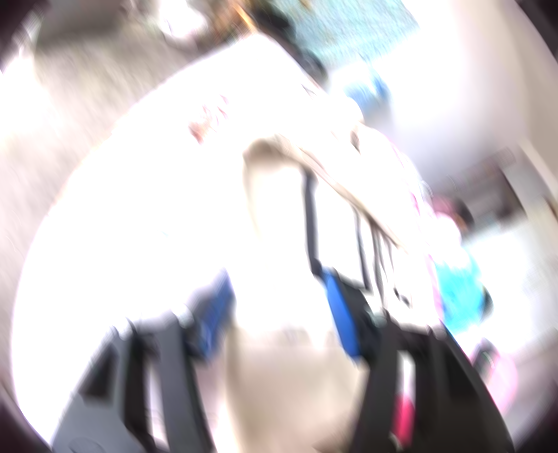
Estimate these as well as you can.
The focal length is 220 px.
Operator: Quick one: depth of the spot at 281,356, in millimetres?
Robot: The camera is 116 millimeters from the spot at 281,356.
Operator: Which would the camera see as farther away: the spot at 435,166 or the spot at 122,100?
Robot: That would be the spot at 435,166.
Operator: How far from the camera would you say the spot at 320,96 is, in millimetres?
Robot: It's about 496 millimeters away.
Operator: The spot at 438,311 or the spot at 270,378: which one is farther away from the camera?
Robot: The spot at 438,311 is further away.
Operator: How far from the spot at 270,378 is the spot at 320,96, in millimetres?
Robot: It's about 594 millimeters.
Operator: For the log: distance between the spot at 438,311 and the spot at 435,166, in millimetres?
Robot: That's roughly 2392 millimeters.
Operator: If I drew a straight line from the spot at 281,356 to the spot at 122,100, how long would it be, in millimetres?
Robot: Best guess: 929 millimeters.
